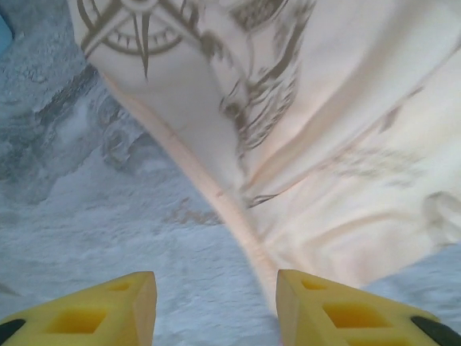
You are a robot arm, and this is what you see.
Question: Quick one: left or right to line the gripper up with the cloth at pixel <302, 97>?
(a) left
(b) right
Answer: (b)

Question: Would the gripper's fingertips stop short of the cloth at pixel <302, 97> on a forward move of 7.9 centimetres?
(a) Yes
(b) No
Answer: (a)

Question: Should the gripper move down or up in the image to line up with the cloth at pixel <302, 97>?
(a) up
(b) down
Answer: (a)

